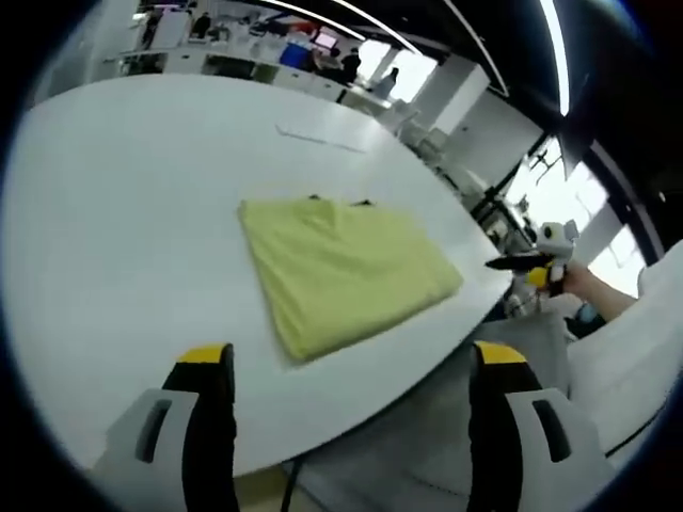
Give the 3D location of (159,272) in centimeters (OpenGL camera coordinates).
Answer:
(-19.2, -2.1, -16.7)

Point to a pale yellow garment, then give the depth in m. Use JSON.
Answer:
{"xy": [342, 272], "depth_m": 0.281}

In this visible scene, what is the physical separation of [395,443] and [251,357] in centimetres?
17.6

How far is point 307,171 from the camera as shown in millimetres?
424

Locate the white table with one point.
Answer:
[139,203]

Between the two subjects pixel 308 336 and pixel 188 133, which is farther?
pixel 188 133

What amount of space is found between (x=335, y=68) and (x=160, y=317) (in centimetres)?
308.9

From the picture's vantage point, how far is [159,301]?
0.497 ft

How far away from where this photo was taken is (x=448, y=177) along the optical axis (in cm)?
456.5

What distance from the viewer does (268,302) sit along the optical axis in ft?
0.713

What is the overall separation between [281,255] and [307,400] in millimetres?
160

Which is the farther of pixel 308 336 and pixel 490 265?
pixel 490 265

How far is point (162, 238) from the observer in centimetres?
18.8

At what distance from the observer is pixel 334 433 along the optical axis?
0.517ft

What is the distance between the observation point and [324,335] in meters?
0.210

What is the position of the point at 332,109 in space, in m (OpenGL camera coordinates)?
(-0.084, 0.662, -0.904)

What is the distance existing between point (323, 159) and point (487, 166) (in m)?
4.748

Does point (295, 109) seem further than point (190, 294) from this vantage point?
Yes

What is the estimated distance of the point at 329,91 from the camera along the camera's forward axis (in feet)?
6.811
